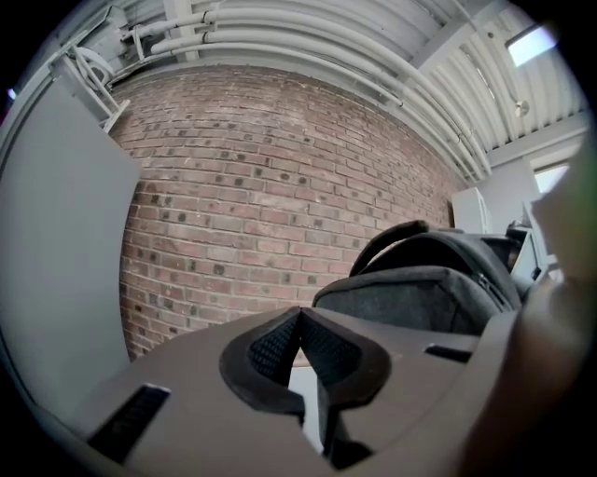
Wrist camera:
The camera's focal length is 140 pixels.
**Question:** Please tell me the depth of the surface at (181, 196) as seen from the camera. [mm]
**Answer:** 464 mm from the camera.

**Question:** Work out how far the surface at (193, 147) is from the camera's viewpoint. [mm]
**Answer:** Roughly 487 mm.

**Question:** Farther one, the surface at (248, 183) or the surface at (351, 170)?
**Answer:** It's the surface at (351, 170).

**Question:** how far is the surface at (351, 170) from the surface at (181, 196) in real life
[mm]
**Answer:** Estimated: 798 mm.

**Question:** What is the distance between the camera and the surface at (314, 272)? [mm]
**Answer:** It's 567 mm away.

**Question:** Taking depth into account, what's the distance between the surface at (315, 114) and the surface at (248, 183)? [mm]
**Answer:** Somewhere around 602 mm.

